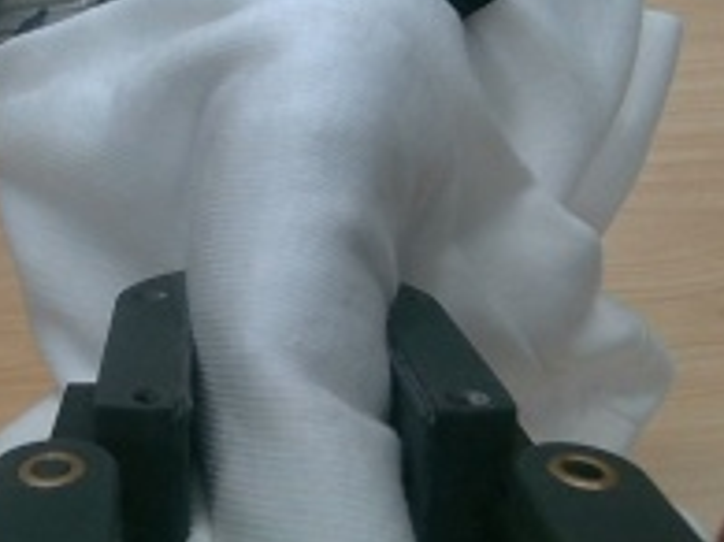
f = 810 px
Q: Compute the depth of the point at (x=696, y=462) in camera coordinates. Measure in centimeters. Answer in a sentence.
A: The distance between the lens and the point at (x=696, y=462) is 23.0 cm.
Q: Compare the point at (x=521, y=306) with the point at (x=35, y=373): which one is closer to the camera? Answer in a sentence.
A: Between the point at (x=35, y=373) and the point at (x=521, y=306), the nearer to the camera turns out to be the point at (x=521, y=306).
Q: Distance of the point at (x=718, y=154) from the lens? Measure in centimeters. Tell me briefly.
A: The depth of the point at (x=718, y=154) is 30.7 cm.
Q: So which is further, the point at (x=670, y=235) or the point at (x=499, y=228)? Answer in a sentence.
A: Checking the point at (x=670, y=235) against the point at (x=499, y=228), the farther from the camera turns out to be the point at (x=670, y=235).
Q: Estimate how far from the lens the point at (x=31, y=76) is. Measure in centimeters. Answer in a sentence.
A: In this image, the depth of the point at (x=31, y=76) is roughly 9.5 cm.
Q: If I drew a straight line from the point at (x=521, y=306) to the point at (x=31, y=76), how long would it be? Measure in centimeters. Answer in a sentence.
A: Going straight from the point at (x=521, y=306) to the point at (x=31, y=76) covers 6.8 cm.
